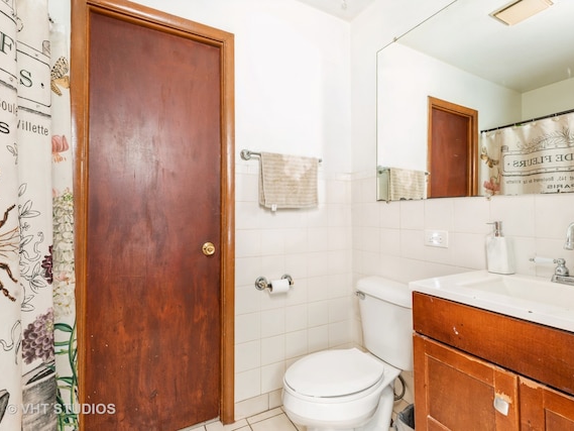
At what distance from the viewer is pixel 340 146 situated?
1860 millimetres

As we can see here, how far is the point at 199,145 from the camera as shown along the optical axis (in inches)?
58.3

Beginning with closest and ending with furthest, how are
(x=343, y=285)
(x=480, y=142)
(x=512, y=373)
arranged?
(x=512, y=373) → (x=480, y=142) → (x=343, y=285)

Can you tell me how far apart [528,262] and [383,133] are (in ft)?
3.15

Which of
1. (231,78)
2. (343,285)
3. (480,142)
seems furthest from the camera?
(343,285)

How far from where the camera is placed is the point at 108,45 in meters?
1.31

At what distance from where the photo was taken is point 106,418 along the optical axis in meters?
1.30

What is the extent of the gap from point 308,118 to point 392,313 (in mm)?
1181

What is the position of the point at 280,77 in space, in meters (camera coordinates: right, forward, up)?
(-0.03, 1.64, 0.79)

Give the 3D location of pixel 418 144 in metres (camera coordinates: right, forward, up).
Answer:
(0.71, 1.51, 0.38)

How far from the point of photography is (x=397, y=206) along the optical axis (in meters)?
1.57

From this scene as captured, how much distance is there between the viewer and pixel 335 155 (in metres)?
1.84

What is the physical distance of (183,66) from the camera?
1455 millimetres

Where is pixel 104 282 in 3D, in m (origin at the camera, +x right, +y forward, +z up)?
(-0.81, 1.30, -0.30)

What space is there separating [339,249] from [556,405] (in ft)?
4.09

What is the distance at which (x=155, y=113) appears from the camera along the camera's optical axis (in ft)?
4.57

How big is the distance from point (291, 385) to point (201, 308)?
23.3 inches

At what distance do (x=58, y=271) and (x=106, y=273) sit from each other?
24cm

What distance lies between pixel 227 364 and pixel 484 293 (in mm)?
1227

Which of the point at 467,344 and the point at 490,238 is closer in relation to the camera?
the point at 467,344

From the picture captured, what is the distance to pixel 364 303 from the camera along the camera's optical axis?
1.49m

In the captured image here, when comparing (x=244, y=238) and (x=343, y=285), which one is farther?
(x=343, y=285)

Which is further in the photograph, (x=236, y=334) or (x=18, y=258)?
(x=236, y=334)
